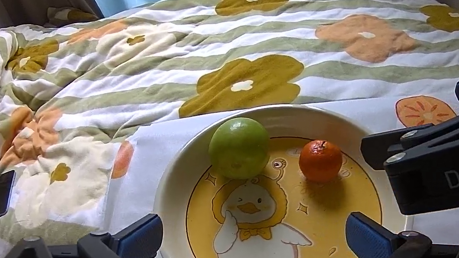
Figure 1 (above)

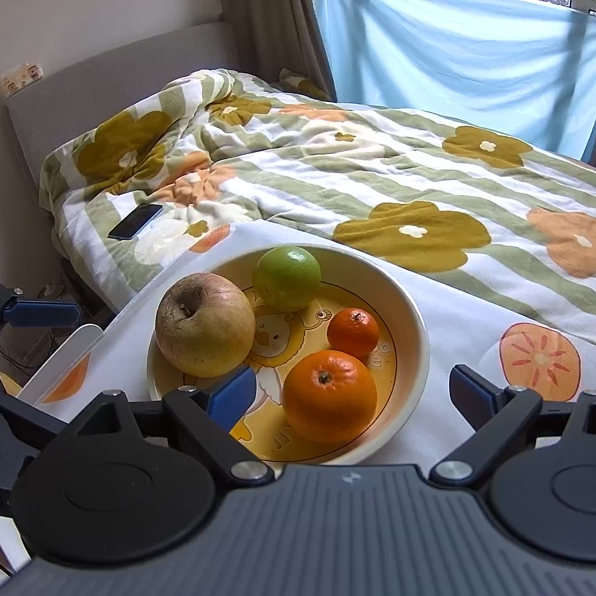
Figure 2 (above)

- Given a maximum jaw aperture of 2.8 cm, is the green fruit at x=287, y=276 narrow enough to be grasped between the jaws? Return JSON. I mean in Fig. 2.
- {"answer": false}
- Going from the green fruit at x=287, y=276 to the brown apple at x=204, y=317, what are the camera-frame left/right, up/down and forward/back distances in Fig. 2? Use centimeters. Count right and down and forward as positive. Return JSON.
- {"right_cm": -4.3, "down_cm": 2.6, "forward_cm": -5.4}
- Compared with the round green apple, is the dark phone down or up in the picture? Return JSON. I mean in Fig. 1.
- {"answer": "down"}
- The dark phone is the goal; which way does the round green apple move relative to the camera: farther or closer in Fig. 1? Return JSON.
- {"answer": "farther"}
